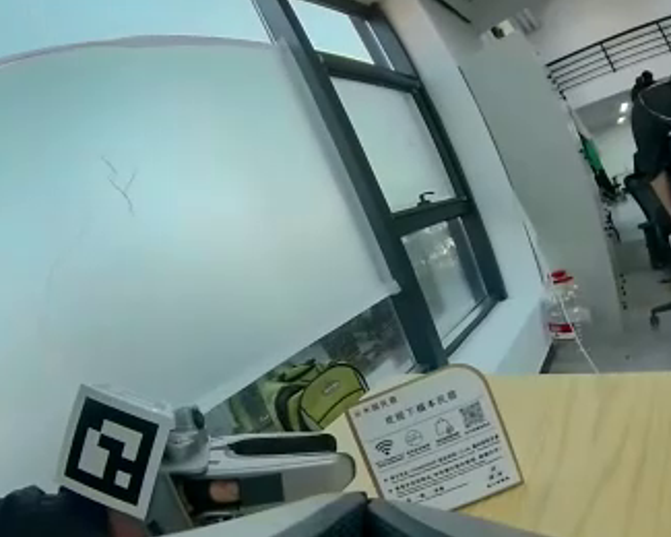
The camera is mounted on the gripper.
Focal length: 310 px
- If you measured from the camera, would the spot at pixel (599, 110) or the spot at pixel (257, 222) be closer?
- The spot at pixel (257, 222).
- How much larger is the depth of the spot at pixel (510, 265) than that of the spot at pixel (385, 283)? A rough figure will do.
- 0.5m.
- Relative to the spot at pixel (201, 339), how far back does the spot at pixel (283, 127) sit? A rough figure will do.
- 0.4m.
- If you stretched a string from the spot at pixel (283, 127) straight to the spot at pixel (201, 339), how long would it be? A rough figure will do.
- 0.9m.
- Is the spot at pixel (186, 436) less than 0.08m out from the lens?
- No.
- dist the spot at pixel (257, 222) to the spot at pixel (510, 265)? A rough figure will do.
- 1.5m.
